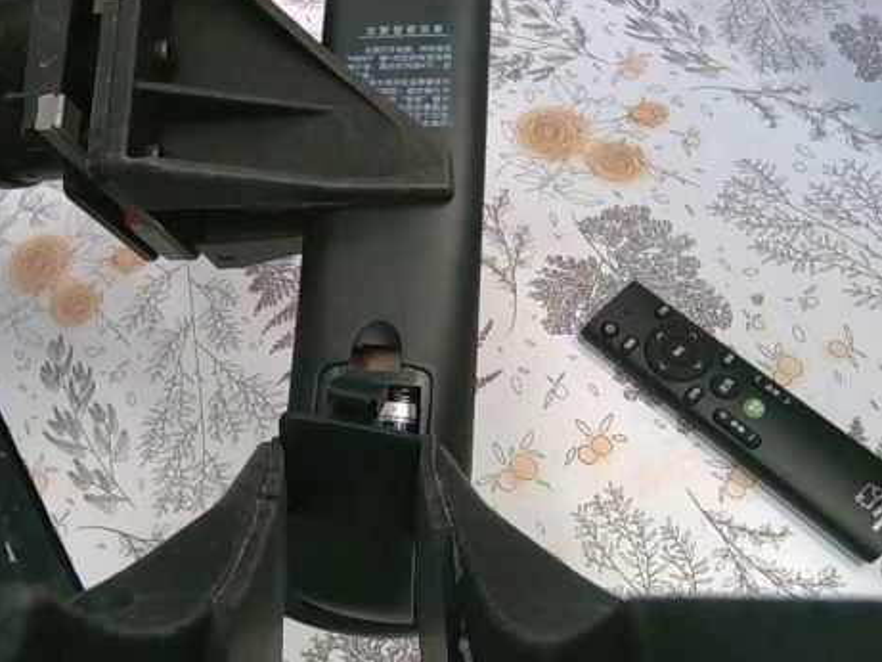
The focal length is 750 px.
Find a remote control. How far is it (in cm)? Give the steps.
Position in the image: (825, 473)
Opposite edges: (727, 453), (778, 385)
Size in pixels = √((778 - 727)² + (453 - 385)²) = 85 px
Real size ≈ 3.7 cm
Distance = focal length × real size / size in pixels = 750 × 3.7 / 85 = 32.6 cm
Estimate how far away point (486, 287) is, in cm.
38.4
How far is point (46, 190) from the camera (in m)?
0.46
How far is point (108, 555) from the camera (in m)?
0.35
